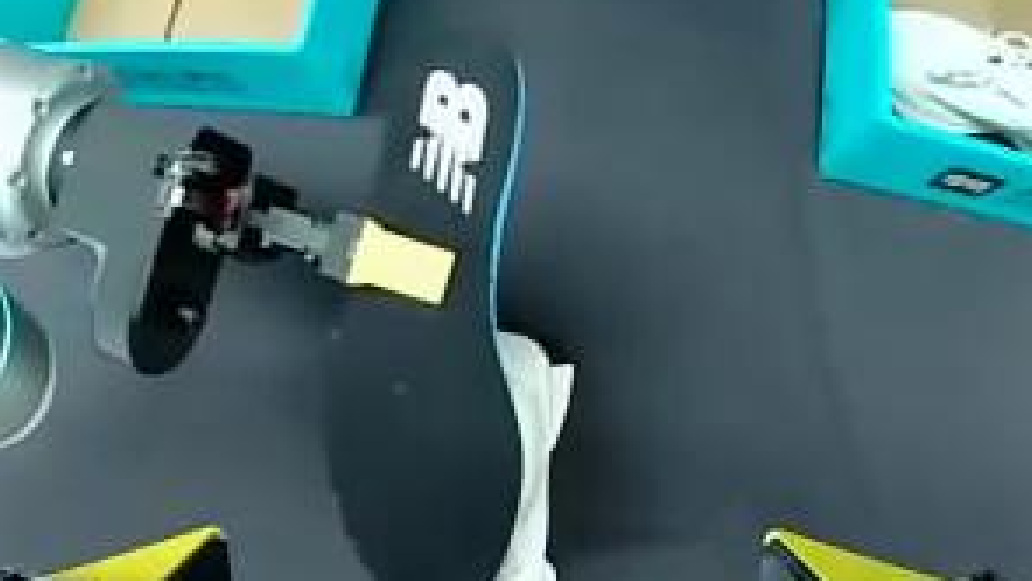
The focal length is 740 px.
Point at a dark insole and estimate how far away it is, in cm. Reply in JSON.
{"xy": [425, 446], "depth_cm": 31.0}
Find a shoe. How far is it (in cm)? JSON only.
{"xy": [960, 78], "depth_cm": 49.1}
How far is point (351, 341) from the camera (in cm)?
30.8
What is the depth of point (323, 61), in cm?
52.3
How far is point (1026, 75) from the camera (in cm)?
46.5
